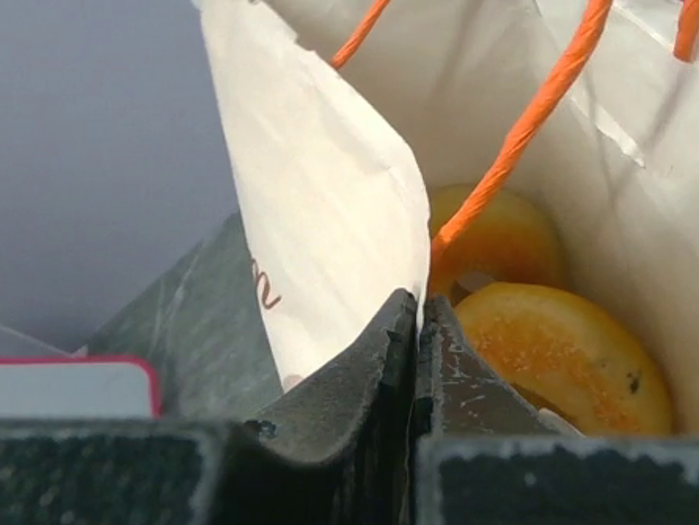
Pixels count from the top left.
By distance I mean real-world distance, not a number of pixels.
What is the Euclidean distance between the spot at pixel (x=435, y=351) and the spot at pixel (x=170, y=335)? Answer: 58.3 centimetres
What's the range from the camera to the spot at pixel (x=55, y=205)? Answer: 64.1 centimetres
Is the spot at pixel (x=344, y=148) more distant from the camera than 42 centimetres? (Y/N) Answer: N
